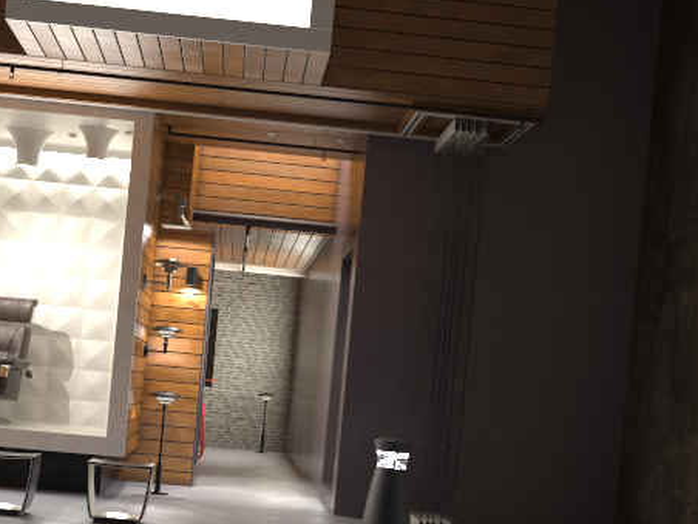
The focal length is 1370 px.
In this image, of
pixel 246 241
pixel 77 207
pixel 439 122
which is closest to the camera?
pixel 439 122

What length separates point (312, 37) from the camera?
8646mm

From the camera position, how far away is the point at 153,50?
29.4 ft

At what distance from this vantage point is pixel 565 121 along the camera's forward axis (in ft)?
36.6

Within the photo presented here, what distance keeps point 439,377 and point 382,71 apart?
2.17 metres

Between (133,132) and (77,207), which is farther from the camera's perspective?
(77,207)

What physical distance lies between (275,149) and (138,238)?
2.08 meters

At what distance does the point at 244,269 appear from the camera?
18.6 metres

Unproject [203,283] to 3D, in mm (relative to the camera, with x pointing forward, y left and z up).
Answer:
(12366, 1318, -197)

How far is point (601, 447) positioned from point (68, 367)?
4724mm

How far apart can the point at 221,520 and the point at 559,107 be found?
431cm

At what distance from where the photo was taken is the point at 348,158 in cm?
1241

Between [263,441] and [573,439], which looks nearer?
[573,439]

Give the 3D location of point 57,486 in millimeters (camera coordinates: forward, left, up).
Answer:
(10598, 2290, -1756)

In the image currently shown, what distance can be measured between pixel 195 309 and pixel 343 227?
61.3 inches

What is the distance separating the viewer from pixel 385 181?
1098 centimetres

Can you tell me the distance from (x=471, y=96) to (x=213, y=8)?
6.91ft

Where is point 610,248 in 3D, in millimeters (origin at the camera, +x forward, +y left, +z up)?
(11092, -2099, 105)

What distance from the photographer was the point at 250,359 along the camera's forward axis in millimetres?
20147

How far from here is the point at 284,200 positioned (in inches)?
547

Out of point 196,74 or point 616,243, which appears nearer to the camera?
point 196,74

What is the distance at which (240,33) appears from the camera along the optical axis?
8603mm

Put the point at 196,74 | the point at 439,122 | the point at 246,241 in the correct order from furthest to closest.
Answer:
1. the point at 246,241
2. the point at 439,122
3. the point at 196,74
